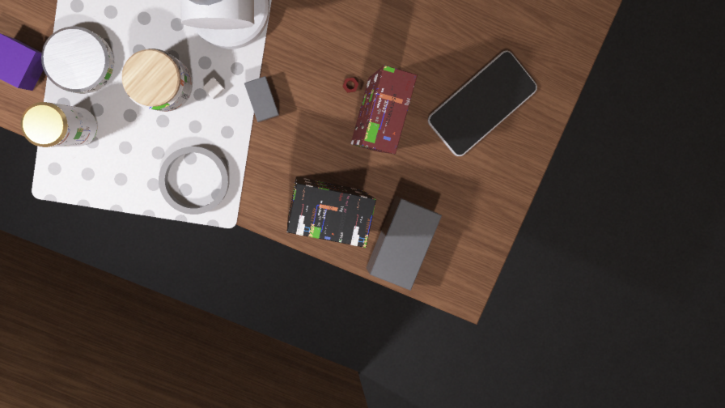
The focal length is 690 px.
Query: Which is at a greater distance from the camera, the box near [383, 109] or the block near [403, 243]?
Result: the block
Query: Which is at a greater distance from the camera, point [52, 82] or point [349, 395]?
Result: point [349, 395]
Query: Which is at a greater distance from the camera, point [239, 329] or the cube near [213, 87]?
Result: point [239, 329]
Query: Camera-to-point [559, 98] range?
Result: 100.9 centimeters
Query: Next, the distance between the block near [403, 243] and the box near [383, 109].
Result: 21.6 centimeters
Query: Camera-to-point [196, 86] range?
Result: 95.4 centimeters
